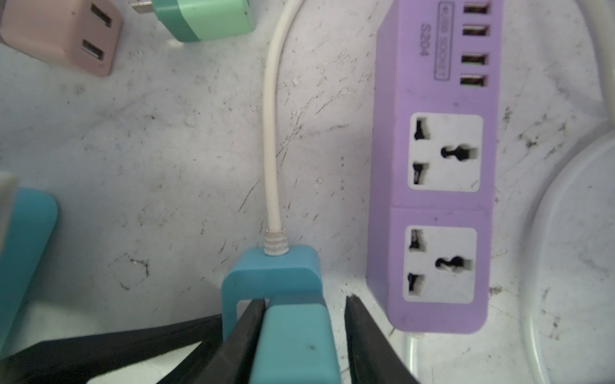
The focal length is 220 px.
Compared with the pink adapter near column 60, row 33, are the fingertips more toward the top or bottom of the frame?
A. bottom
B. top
A.
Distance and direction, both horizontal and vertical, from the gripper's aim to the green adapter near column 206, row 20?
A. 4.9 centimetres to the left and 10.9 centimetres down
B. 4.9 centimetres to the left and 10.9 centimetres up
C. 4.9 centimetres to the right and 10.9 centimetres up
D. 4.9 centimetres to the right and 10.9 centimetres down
B.
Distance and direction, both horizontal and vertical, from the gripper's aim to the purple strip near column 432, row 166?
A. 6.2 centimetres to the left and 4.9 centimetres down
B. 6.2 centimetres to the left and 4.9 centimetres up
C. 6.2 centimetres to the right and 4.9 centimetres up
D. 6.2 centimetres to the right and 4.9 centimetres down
C.
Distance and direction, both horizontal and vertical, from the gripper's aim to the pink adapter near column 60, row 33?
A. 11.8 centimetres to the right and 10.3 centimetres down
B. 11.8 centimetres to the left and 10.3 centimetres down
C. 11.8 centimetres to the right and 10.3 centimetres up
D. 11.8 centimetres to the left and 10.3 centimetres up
D.
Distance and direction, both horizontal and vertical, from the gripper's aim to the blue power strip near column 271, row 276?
1.4 centimetres to the left and 0.6 centimetres up
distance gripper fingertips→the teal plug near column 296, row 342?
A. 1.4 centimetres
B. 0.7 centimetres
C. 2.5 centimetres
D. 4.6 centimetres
C.
